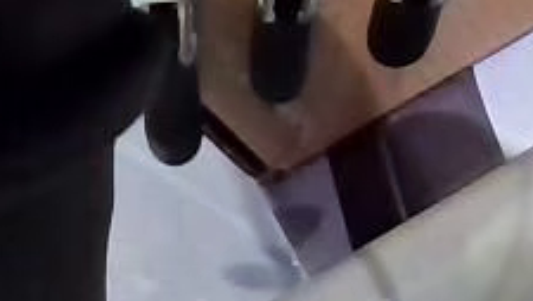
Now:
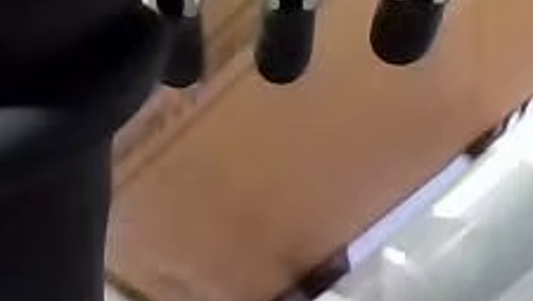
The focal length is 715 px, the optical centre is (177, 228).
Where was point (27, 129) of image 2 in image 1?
on the gripper
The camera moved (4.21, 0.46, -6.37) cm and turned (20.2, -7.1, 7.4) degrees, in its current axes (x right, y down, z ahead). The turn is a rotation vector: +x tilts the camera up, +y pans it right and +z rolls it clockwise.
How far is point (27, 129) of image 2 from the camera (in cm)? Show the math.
Match in image 1: it moves with the camera, so can't triangulate
Depth by eye: about 5.2 cm
